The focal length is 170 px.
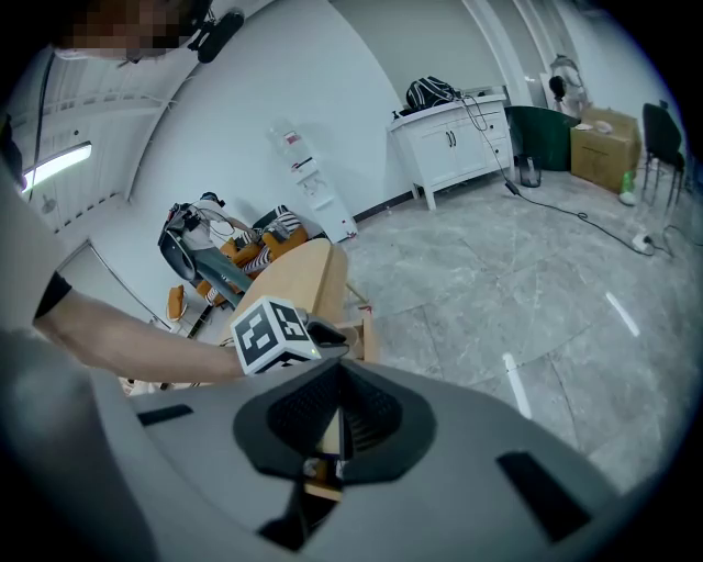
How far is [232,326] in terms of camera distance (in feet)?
0.57

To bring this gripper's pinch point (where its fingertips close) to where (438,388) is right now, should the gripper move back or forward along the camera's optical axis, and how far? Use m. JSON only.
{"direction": "back", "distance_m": 0.042}

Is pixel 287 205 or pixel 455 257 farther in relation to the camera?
pixel 287 205

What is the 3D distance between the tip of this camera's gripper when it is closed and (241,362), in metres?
0.12

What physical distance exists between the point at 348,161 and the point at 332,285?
151.7 centimetres

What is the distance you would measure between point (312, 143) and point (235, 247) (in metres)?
1.61

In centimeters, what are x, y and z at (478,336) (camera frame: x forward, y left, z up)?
(51.6, -52.0, -21.5)

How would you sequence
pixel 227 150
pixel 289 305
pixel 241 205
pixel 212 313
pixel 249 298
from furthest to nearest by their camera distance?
pixel 212 313
pixel 241 205
pixel 227 150
pixel 249 298
pixel 289 305

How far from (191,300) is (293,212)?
241.8 cm

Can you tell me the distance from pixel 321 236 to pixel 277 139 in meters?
1.14

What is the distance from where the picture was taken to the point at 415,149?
0.99 m

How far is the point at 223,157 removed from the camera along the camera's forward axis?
1.35 m

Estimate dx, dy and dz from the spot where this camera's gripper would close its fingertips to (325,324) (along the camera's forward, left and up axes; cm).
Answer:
(19.0, 2.4, -2.7)

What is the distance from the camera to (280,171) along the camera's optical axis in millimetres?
1508

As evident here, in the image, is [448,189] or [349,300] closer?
[349,300]

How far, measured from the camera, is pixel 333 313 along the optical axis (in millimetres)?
470

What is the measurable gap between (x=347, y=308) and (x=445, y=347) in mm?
568

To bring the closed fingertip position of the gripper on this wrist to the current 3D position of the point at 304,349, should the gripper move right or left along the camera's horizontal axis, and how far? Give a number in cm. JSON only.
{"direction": "left", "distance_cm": 3.4}

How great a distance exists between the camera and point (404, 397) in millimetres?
61

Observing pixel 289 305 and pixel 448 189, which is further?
pixel 448 189

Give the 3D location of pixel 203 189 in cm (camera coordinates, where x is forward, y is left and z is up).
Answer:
(156.2, 174.2, 114.7)

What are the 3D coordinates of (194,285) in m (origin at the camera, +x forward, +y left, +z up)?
(2.129, 2.348, -0.085)

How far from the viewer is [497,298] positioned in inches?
22.05

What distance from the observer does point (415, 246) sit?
106.7 centimetres

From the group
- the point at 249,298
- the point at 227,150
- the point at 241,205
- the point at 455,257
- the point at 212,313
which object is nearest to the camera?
the point at 249,298

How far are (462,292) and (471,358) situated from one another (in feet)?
1.02

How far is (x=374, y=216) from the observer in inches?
69.19
